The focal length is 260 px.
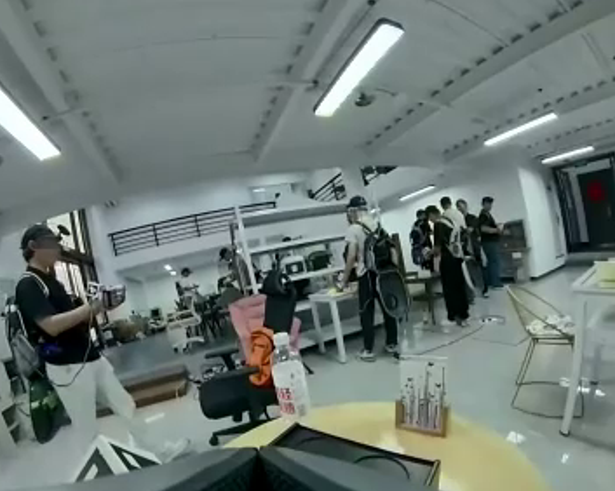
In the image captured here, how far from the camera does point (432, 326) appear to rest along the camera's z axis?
3384 millimetres

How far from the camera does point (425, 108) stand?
346.2 cm

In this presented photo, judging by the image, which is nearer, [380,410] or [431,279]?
[380,410]

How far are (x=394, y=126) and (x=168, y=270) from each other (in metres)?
4.411

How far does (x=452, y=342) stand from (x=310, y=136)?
323.2 centimetres

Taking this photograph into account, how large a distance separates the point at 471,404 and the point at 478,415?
0.137m

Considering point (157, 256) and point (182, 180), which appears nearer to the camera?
point (182, 180)

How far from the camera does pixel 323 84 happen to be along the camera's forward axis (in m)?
2.620

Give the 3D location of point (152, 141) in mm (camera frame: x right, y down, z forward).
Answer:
(-1724, -1295, 2793)

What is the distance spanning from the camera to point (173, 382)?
2473mm

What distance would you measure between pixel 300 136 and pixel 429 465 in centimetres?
397.2

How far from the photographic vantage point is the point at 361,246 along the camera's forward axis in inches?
106.45

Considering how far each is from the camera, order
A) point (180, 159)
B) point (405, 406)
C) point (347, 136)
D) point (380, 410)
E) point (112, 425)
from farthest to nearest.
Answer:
point (347, 136) → point (180, 159) → point (112, 425) → point (380, 410) → point (405, 406)

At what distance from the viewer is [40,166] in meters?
2.142

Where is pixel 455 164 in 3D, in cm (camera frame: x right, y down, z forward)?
(304.8, -177.4, 538.6)

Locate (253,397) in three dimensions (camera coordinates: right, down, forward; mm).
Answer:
(-268, 779, 1181)

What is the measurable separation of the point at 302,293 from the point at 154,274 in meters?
2.859

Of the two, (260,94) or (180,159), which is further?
(180,159)

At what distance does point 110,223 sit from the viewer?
13.570ft

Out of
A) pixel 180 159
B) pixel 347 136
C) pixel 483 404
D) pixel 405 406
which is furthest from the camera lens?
pixel 347 136

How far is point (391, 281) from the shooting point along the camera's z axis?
253.9 centimetres

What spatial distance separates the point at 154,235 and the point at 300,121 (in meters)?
3.103

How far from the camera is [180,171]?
3.447m
